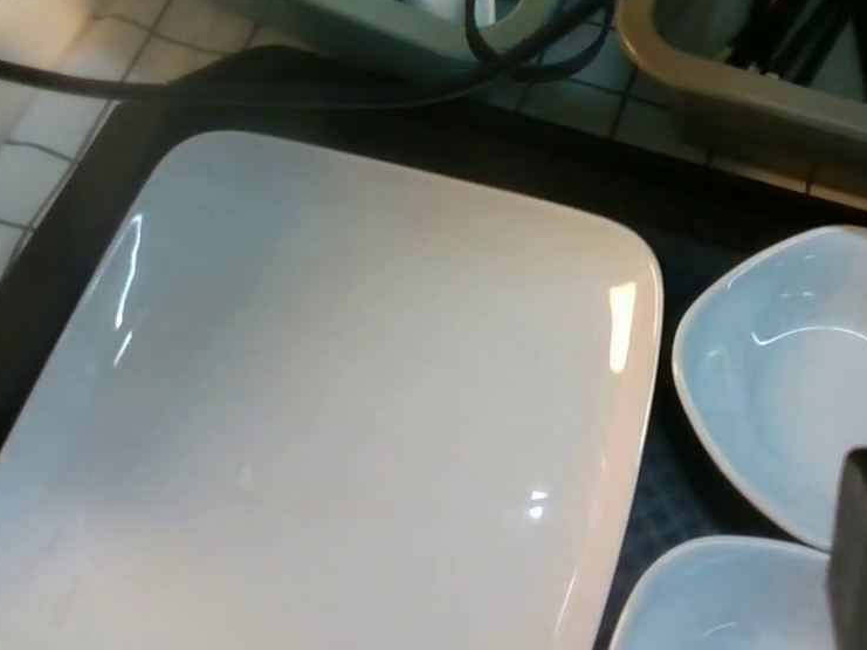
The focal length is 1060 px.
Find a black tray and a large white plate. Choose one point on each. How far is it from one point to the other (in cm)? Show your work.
Black tray: pixel (704, 214), depth ~ 48.7 cm
Large white plate: pixel (320, 460), depth ~ 43.0 cm
Gap across the image ~ 19.3 cm
Depth gap = 48.7 - 43.0 = 5.7 cm
Total distance = sqrt(gap across the image**2 + depth gap**2) = sqrt(19.3**2 + 5.7**2) = 20.1 cm
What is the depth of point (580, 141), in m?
0.50
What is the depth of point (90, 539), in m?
0.41
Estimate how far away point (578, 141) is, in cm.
49.6
